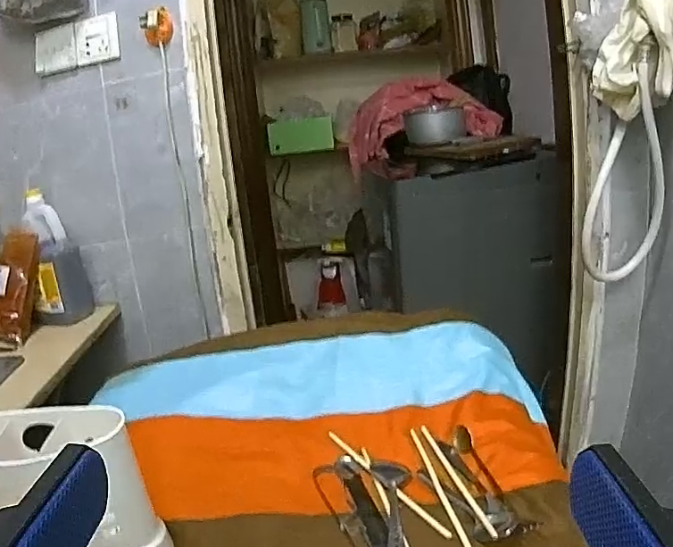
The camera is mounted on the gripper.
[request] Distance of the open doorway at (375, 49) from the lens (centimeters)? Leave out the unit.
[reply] 210.5
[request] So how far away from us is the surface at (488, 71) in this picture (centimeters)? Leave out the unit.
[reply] 189.0
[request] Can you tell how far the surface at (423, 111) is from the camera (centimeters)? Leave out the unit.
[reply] 160.9
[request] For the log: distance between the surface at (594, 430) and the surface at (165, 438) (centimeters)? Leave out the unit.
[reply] 100.7
